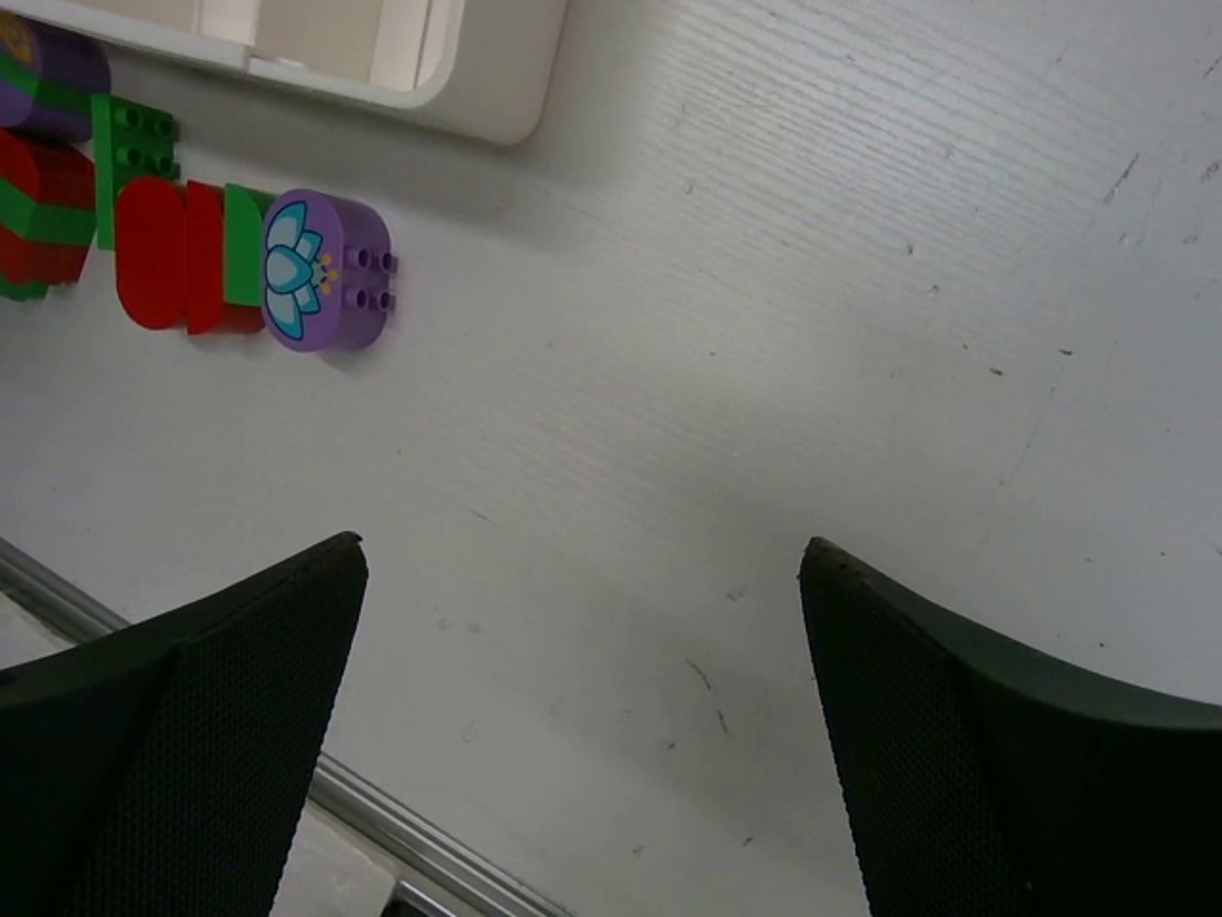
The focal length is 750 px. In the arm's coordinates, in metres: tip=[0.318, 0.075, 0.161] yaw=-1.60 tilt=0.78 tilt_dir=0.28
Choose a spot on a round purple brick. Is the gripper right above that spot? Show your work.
Round purple brick: at (329, 298)
Going straight down, the gripper lands at: (709, 457)
Offset right in the image ≈ -0.146 m
Offset up in the image ≈ 0.061 m
Image right, in the arm's axes = (cos(yaw), sin(yaw)) = (cos(-1.60), sin(-1.60)) = (-0.029, -1.000)
Image up, in the arm's axes = (-sin(yaw), cos(yaw)) = (1.000, -0.029)
Move = offset right · image right + offset up · image up = -0.146 · (-0.029, -1.000) + 0.061 · (1.000, -0.029) = (0.065, 0.144) m
Target = tip + move = (0.318, 0.075) + (0.065, 0.144) = (0.383, 0.219) m
Distance to move = √(0.065² + 0.144²) = 0.158 m
Lined up (within 0.02 m)? 0.158 ≥ 0.02, so no
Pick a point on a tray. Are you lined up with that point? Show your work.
Tray: at (493, 81)
Going straight down, the gripper lands at: (709, 457)
Offset right in the image ≈ -0.061 m
Offset up in the image ≈ 0.124 m
Image right, in the arm's axes = (cos(yaw), sin(yaw)) = (cos(-1.60), sin(-1.60)) = (-0.029, -1.000)
Image up, in the arm's axes = (-sin(yaw), cos(yaw)) = (1.000, -0.029)
Move = offset right · image right + offset up · image up = -0.061 · (-0.029, -1.000) + 0.124 · (1.000, -0.029) = (0.126, 0.057) m
Target = tip + move = (0.318, 0.075) + (0.126, 0.057) = (0.444, 0.132) m
Distance to move = √(0.126² + 0.057²) = 0.138 m
Lined up (within 0.02 m)? 0.138 ≥ 0.02, so no
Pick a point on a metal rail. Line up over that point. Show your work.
Metal rail: at (438, 849)
Going straight down, the gripper lands at: (709, 457)
Offset right in the image ≈ -0.130 m
Offset up in the image ≈ -0.202 m
Image right, in the arm's axes = (cos(yaw), sin(yaw)) = (cos(-1.60), sin(-1.60)) = (-0.029, -1.000)
Image up, in the arm's axes = (-sin(yaw), cos(yaw)) = (1.000, -0.029)
Move = offset right · image right + offset up · image up = -0.130 · (-0.029, -1.000) + (-0.202) · (1.000, -0.029) = (-0.198, 0.136) m
Target = tip + move = (0.318, 0.075) + (-0.198, 0.136) = (0.120, 0.211) m
Distance to move = √((-0.198)² + 0.136²) = 0.240 m
Lined up to begin with (within 0.02 m)? 0.240 ≥ 0.02, so no
